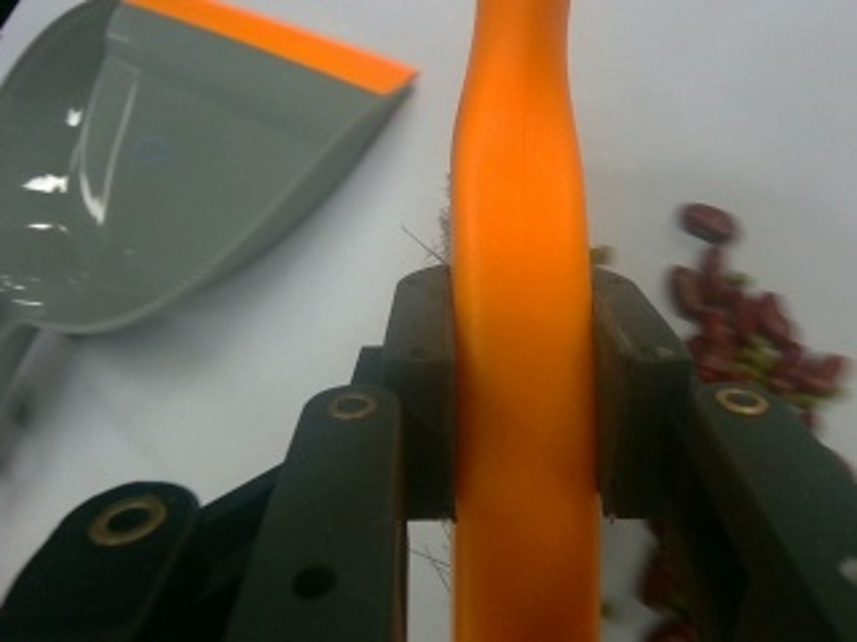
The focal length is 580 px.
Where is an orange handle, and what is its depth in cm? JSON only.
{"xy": [526, 557], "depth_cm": 8.1}
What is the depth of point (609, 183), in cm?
17.8
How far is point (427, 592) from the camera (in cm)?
16.9
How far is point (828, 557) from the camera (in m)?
0.049
